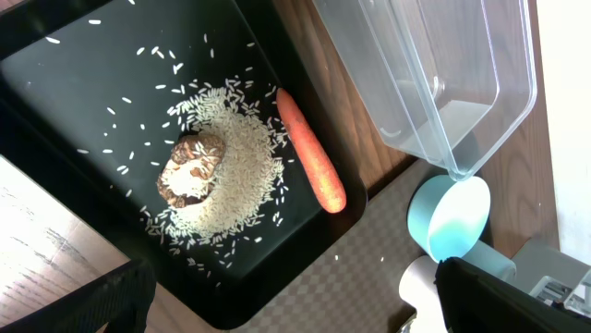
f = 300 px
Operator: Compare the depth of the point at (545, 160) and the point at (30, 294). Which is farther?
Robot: the point at (545, 160)
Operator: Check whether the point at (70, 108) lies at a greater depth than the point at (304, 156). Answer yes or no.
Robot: no
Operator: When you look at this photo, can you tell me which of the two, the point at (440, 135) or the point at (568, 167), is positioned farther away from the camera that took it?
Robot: the point at (568, 167)
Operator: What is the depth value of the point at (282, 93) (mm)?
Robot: 263 millimetres
